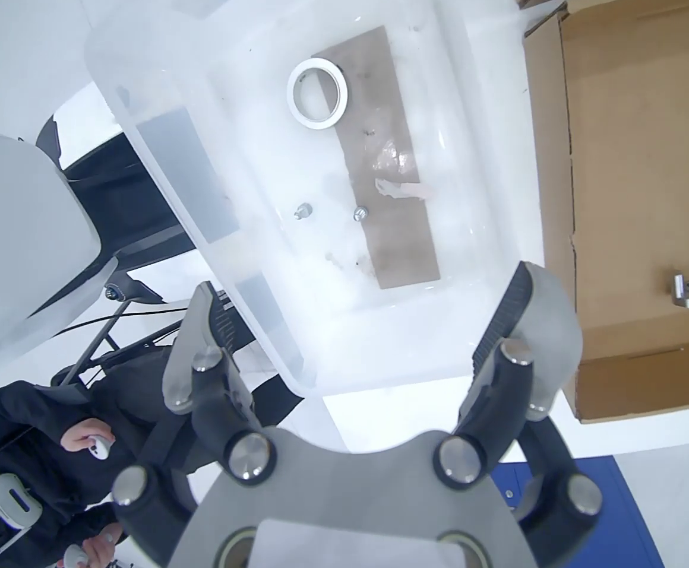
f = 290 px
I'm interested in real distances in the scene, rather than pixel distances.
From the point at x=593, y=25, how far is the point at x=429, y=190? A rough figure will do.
approximately 15 centimeters
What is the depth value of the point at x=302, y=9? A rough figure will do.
approximately 19 centimeters
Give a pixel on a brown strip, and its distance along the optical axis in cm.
x=391, y=142, 23 centimeters
